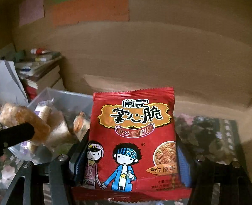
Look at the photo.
- further back: pixel <211, 3> or the flowery cloth at <204, 129>: The flowery cloth at <204, 129>.
- camera range to pixel <62, 80>: 36.1 centimetres.
- pixel <201, 105> range from camera: 27.3 centimetres.
- farther target (pixel <172, 39>, pixel <163, 198>): Pixel <172, 39>.
- distance to pixel <182, 136> minus distance to pixel <183, 179>: 18.1 centimetres.
- true distance pixel <211, 3> to the flowery cloth at <204, 129>: 26.0 centimetres.
